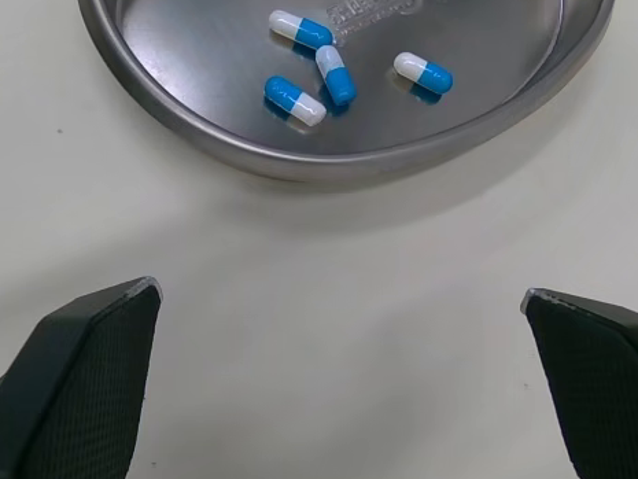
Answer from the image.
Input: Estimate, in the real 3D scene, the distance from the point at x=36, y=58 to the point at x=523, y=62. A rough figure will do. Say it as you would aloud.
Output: Fifteen centimetres
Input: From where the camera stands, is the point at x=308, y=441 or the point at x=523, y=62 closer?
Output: The point at x=308, y=441
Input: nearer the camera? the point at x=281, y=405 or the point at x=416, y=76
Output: The point at x=281, y=405
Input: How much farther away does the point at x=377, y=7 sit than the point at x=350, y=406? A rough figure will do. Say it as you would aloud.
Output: Four centimetres
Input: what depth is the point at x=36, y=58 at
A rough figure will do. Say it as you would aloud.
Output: Fifteen centimetres
